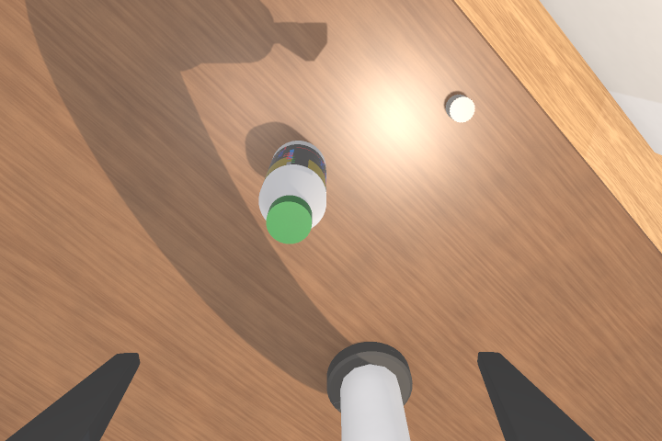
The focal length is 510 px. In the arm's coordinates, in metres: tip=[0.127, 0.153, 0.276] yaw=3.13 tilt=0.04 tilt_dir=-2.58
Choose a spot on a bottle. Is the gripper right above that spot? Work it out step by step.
Bottle: pixel (294, 192)
Going straight down, the gripper lands at: (318, 137)
Offset right in the image ≈ -0.015 m
Offset up in the image ≈ -0.012 m
Image right, in the arm's axes = (cos(yaw), sin(yaw)) = (cos(3.13), sin(3.13)) = (-1.000, 0.012)
Image up, in the arm's axes = (-sin(yaw), cos(yaw)) = (-0.012, -1.000)
Move = offset right × image right + offset up × image up = -0.015 × (-1.000, 0.012) + (-0.012) × (-0.012, -1.000) = (0.015, 0.012) m
Goal = tip + move = (0.127, 0.153) + (0.015, 0.012) = (0.142, 0.165) m
Length of the move = √(0.015² + 0.012²) = 0.019 m
Lined up (within 0.02 m)? 0.019 < 0.02, so yes
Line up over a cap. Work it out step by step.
Cap: pixel (460, 108)
Going straight down, the gripper lands at: (318, 137)
Offset right in the image ≈ 0.121 m
Offset up in the image ≈ 0.028 m
Image right, in the arm's axes = (cos(yaw), sin(yaw)) = (cos(3.13), sin(3.13)) = (-1.000, 0.012)
Image up, in the arm's axes = (-sin(yaw), cos(yaw)) = (-0.012, -1.000)
Move = offset right × image right + offset up × image up = 0.121 × (-1.000, 0.012) + 0.028 × (-0.012, -1.000) = (-0.121, -0.027) m
Goal = tip + move = (0.127, 0.153) + (-0.121, -0.027) = (0.006, 0.126) m
Length of the move = √((-0.121)² + (-0.027)²) = 0.124 m
Lined up before the move (within 0.02 m)? 0.124 ≥ 0.02, so no
